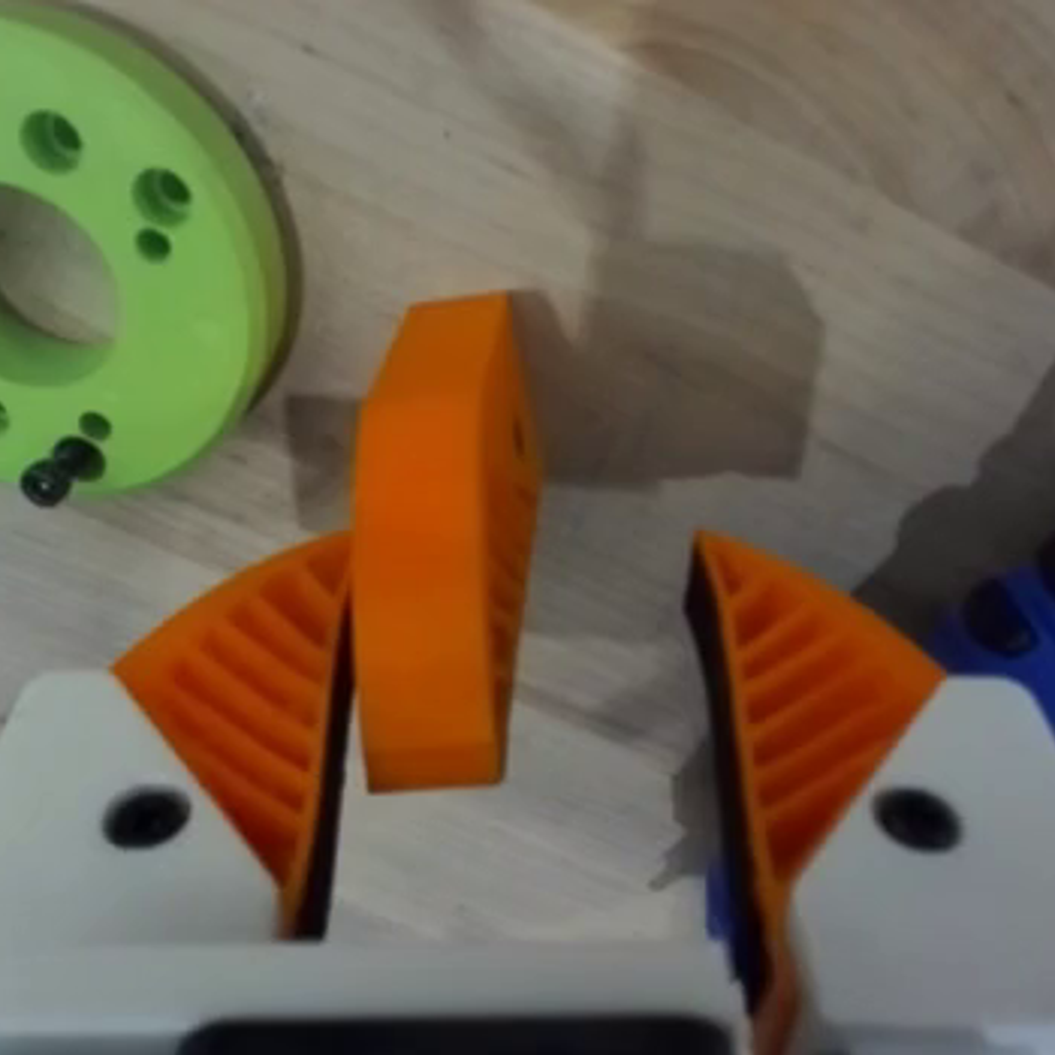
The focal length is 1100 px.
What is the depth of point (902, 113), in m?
0.181
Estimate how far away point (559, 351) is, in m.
0.210
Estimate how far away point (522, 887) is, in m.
0.298
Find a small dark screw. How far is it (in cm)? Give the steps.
Position in the image: (76, 462)
Edges: (25, 496), (97, 446)
Size in pixels = √((97 - 25)² + (496 - 446)²) = 88 px
True size ≈ 1.6 cm
Distance = focal length × true size / size in pixels = 1100 × 1.6 / 88 = 20.0 cm
